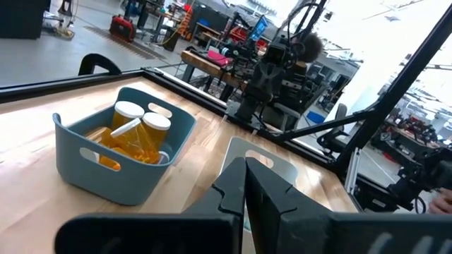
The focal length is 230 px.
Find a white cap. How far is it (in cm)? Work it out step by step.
Position in the image: (156, 121)
Edges: (143, 116), (170, 126)
Apparent span = sqrt((170 - 143)^2 + (126 - 116)^2) = 29 px
Actual span: about 4.4 cm
Distance = focal length * actual span / apparent span = 230 * 4.4 / 29 = 34.9 cm
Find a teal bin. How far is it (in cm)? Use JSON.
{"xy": [124, 186], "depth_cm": 27.2}
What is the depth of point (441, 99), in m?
3.44
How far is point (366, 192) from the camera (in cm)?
77.5
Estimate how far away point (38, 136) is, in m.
0.33
